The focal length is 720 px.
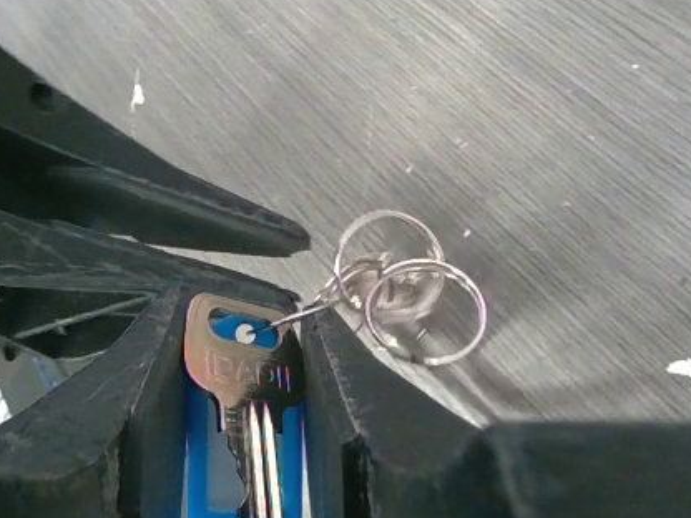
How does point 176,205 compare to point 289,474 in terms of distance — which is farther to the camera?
point 176,205

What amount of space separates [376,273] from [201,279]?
12.0cm

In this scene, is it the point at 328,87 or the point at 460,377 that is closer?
the point at 460,377

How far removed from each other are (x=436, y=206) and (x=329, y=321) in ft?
0.517

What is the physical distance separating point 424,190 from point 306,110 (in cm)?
6.7

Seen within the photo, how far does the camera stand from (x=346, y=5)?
0.982 feet

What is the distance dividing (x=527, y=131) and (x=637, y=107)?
0.116ft

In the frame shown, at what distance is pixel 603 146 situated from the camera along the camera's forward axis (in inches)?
9.68

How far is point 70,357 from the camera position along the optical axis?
20.9cm

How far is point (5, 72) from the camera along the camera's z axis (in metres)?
0.167

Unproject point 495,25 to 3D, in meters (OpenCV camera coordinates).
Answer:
(0.054, -0.085, 0.265)

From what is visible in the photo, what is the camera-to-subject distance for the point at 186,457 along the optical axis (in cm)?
12.4

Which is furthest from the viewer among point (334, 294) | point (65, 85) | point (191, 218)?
point (65, 85)

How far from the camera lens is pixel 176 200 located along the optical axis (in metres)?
0.185

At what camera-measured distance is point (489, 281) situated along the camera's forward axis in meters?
0.266

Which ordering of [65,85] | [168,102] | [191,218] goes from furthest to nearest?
1. [65,85]
2. [168,102]
3. [191,218]

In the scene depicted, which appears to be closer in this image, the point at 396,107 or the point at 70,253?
the point at 70,253

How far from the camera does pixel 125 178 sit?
180 mm

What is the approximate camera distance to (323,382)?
102 mm

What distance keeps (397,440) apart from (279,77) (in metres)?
0.263

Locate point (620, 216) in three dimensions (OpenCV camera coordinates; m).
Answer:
(0.088, -0.014, 0.243)

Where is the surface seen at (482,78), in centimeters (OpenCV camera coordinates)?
(4.9, -6.6, 26.7)

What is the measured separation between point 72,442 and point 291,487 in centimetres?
5.9
